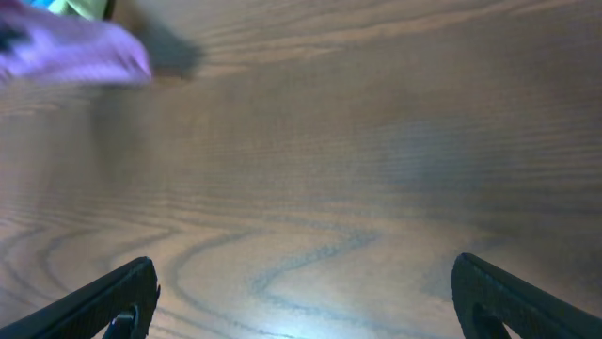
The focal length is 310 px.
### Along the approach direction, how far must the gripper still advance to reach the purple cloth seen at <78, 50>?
21.3 cm

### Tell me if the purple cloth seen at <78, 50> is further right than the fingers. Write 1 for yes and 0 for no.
0

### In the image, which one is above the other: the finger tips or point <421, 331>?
the finger tips

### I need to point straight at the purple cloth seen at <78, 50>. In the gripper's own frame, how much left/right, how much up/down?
19.6 cm left, 5.5 cm up

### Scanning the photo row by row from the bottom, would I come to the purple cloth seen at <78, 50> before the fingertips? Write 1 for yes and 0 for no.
0

